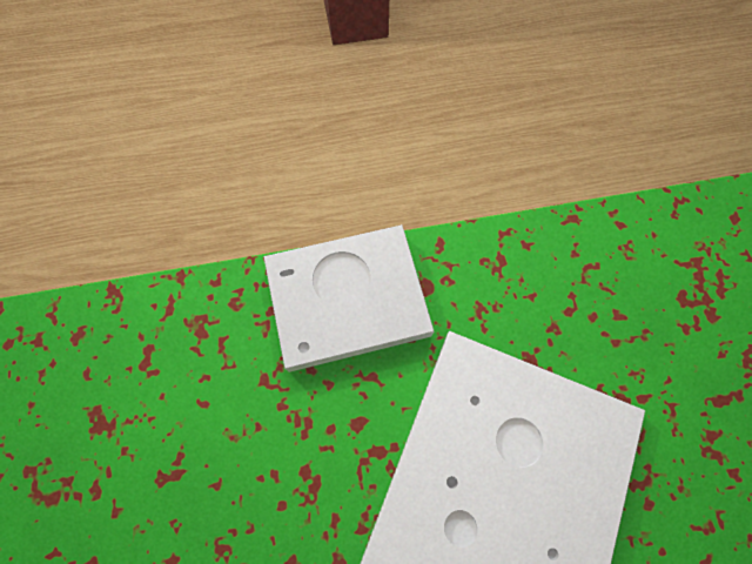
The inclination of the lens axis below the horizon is 71°.
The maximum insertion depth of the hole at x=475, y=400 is 0.2 inches.
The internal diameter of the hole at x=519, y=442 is 1.2 inches.
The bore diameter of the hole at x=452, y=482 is 0.3 inches.
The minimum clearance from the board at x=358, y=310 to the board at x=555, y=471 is 0.4 inches.
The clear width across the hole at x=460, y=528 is 0.8 inches.
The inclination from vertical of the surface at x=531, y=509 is 90°.
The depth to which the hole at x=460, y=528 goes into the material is 0.2 inches.
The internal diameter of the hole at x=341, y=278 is 1.6 inches.
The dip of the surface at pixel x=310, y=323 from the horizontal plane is 0°.
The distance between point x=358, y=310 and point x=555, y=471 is 6.1 inches.
